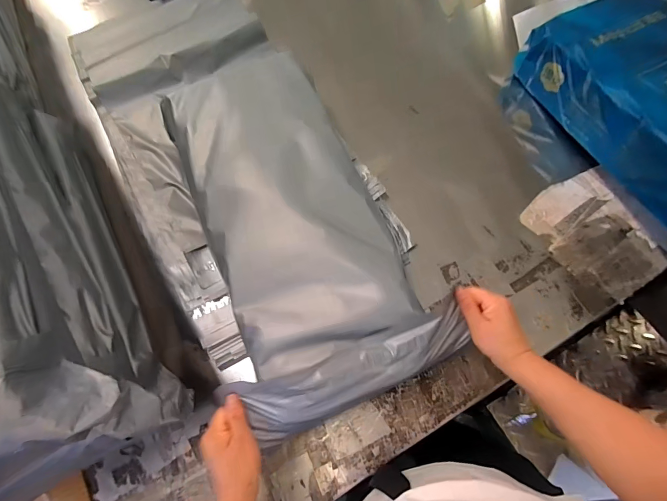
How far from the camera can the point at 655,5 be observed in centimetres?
60.5

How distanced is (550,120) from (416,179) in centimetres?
27.5

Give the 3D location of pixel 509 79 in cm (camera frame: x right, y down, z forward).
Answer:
(35.3, -34.4, 73.7)

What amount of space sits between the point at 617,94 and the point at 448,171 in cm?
26.4

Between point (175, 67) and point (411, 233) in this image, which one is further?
point (175, 67)

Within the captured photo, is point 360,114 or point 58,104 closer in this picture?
point 360,114

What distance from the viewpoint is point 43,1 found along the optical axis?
2.718 feet

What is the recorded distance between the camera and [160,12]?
815 mm

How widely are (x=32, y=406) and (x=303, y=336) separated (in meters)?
0.258

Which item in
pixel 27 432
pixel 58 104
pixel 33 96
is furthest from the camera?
pixel 58 104

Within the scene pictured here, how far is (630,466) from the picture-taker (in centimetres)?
33.1

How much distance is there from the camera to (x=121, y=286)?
0.547 metres

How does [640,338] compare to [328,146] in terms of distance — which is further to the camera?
[640,338]

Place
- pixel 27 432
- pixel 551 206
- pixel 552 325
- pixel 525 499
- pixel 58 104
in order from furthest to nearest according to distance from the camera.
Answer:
pixel 58 104
pixel 551 206
pixel 552 325
pixel 525 499
pixel 27 432

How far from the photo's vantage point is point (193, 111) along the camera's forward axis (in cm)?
58.4

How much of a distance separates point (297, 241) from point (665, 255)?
59.0 centimetres

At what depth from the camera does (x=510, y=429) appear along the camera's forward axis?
78.6 centimetres

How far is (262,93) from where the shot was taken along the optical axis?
1.892 ft

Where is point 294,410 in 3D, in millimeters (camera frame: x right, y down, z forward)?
(-45, 187, 427)

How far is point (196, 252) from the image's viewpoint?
61.8 cm

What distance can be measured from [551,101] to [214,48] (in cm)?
64.0

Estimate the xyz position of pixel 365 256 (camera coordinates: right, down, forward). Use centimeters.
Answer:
(4.2, 0.8, 47.6)

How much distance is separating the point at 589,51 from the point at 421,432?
643mm
